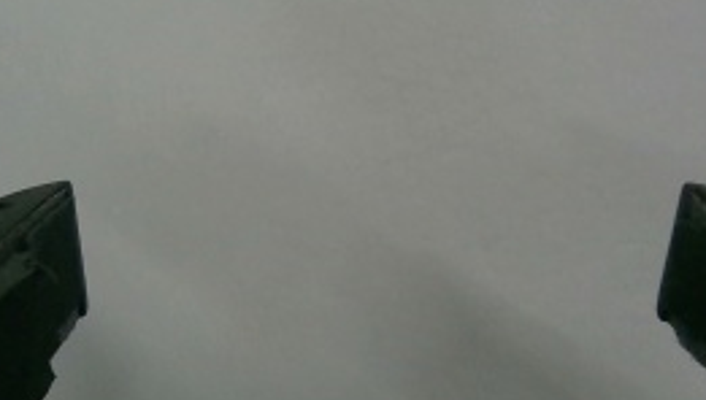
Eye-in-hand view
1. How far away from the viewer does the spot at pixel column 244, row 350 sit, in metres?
roughly 0.142 m
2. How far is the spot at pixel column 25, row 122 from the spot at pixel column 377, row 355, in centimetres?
roughly 11.7 cm
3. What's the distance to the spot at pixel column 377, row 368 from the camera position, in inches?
roughly 5.5 in
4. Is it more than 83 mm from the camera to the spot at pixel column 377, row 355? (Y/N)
Y
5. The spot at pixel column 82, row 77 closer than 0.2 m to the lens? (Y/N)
Y
